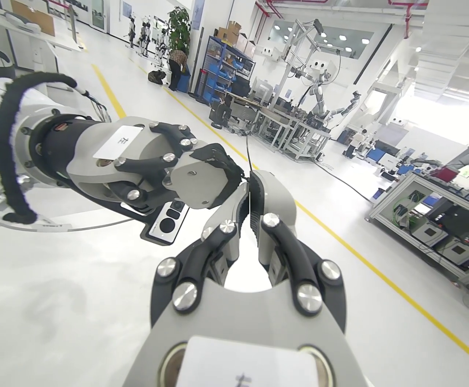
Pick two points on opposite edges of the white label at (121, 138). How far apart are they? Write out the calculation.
Actual size ≈ 3.8 cm
Endpoints: (103, 159), (134, 126)
Apparent size = √((134 − 103)² + (159 − 126)²) = 45 px
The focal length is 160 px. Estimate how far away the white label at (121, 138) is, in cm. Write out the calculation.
Distance from the camera = focal length × actual size ÷ apparent size = 160 × 3.8 ÷ 45 = 13.5 cm
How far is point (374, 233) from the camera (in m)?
2.425
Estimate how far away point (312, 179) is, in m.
3.290
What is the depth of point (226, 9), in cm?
406.8
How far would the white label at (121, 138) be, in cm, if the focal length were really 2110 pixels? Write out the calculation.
Distance from the camera = focal length × actual size ÷ apparent size = 2110 × 3.8 ÷ 45 = 178.2 cm
